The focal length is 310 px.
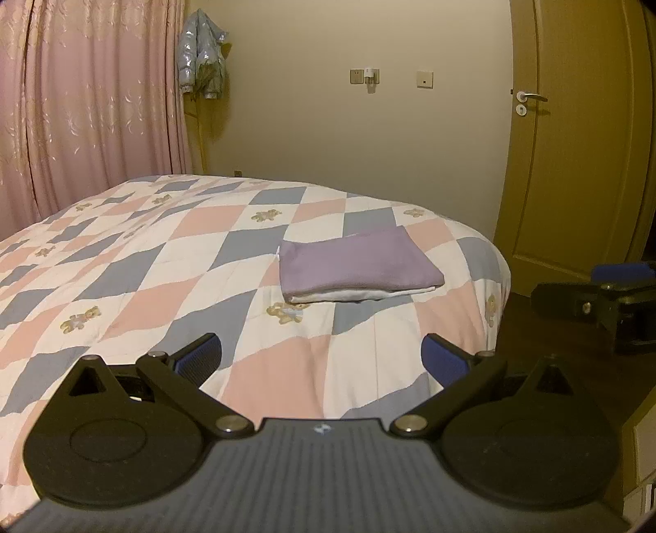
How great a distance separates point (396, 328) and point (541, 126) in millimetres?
1320

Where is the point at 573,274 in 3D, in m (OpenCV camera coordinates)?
(1.303, 0.069, 1.174)

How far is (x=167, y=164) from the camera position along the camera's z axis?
6.259 feet

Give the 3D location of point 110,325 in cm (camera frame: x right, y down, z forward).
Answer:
(-33.2, 10.0, 38.3)

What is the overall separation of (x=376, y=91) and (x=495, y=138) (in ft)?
2.31

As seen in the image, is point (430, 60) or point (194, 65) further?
point (194, 65)

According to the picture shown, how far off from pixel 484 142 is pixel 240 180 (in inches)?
47.77

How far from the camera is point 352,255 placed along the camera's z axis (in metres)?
0.53

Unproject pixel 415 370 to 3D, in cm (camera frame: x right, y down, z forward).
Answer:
(10.1, 11.9, 30.6)

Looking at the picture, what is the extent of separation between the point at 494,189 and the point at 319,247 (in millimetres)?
1307

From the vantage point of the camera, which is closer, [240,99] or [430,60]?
[430,60]

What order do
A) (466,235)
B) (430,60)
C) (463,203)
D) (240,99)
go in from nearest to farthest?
(466,235), (430,60), (463,203), (240,99)

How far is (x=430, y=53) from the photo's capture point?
1.25 metres

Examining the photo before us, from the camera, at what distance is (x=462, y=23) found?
42.37 inches

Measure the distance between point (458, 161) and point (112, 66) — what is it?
2172 mm

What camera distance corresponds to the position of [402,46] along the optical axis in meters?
1.31

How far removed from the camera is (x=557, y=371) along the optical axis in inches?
2.73

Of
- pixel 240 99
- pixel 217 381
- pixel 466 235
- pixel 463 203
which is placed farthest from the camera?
pixel 240 99

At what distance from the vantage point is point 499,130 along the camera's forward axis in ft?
4.12

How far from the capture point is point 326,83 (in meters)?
1.62

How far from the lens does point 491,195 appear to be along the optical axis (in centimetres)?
143.2

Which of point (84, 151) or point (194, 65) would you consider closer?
point (84, 151)

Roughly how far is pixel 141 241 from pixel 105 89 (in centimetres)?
157.3
